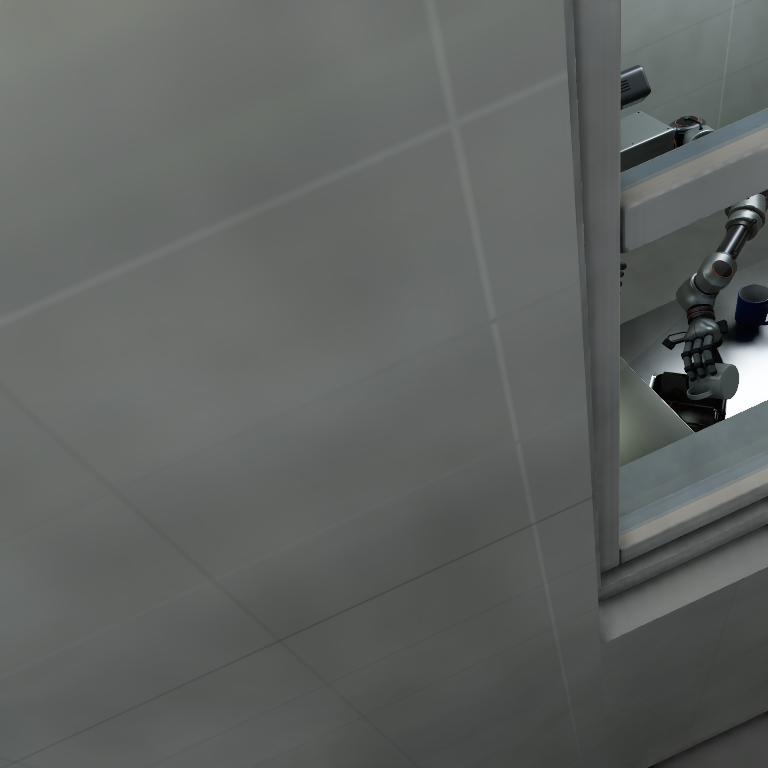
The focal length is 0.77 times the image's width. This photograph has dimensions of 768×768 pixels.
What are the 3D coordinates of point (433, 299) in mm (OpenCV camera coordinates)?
(34, -57, 408)

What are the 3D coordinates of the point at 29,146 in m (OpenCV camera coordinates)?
(-0.164, -0.110, 0.277)

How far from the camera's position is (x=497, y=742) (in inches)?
44.90

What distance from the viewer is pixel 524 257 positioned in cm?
40.9

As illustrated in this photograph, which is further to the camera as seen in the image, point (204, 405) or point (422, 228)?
point (204, 405)

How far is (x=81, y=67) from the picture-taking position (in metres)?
0.26

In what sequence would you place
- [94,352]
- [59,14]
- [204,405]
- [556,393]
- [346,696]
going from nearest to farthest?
[59,14], [94,352], [204,405], [556,393], [346,696]

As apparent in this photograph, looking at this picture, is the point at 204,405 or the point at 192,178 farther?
the point at 204,405

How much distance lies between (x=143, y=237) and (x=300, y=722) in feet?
2.32

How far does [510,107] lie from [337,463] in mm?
286

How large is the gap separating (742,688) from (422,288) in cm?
163.6

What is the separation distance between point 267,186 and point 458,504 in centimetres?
36.4

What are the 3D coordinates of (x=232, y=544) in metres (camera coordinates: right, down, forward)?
(-0.129, 0.136, 0.511)

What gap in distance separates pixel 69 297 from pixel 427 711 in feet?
2.75

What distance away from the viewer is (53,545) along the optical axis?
17.56 inches

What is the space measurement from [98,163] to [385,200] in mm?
151

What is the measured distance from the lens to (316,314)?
0.39 meters

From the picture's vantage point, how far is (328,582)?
0.60 meters

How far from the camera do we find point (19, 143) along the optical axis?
275mm

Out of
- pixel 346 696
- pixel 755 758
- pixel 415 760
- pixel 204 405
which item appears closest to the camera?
pixel 204 405

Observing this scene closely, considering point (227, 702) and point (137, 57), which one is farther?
point (227, 702)

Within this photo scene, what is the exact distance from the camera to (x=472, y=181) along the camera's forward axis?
36.0 cm

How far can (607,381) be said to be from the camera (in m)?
0.66
